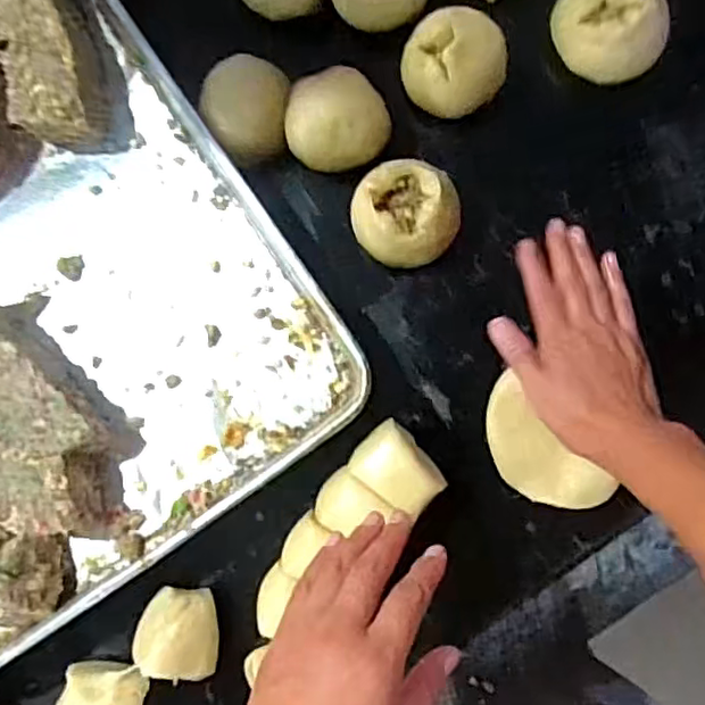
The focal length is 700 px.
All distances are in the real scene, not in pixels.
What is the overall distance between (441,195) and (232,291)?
176mm

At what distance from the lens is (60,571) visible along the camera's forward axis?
52.0 cm

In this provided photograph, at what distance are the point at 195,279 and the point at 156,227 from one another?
0.180 ft

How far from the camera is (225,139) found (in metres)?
0.522

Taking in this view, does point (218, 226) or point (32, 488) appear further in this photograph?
point (218, 226)

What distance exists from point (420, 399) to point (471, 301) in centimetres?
8.3

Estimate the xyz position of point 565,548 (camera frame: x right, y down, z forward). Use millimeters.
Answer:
(155, 142, 510)

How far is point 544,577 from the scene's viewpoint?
51.5 centimetres

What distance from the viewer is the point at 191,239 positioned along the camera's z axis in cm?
55.4

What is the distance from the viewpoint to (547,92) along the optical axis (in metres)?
0.552

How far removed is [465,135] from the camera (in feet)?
1.813

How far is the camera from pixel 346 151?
50.0cm

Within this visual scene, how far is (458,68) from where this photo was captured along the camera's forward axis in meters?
0.499

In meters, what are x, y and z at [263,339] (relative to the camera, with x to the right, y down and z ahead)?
(-0.068, -0.010, 0.537)

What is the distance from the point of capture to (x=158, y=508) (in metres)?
0.527

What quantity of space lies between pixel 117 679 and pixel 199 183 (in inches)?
14.56

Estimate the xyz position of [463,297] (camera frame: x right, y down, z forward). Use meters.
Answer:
(0.084, -0.042, 0.532)

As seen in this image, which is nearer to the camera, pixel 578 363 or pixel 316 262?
pixel 578 363

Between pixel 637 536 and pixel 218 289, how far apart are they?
365 millimetres

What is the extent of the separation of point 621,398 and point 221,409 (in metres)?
0.286
